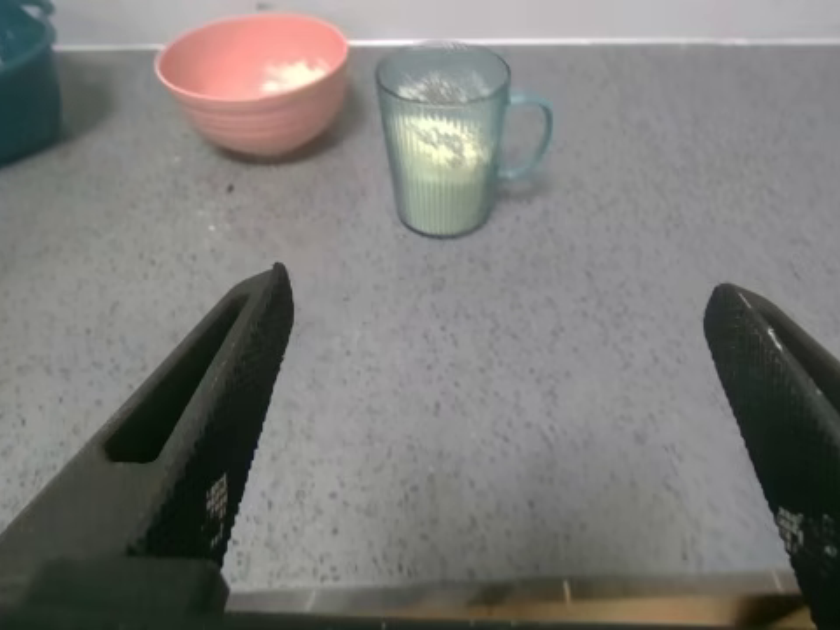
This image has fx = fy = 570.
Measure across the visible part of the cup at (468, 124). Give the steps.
Real size ≈ 12.1 cm
Opposite edges: (455, 45), (484, 223)
Size in pixels = sqrt((484 - 455)^2 + (223 - 45)^2) = 180 px
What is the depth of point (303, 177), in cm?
45.8
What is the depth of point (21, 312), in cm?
36.4
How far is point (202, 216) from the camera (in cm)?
42.6
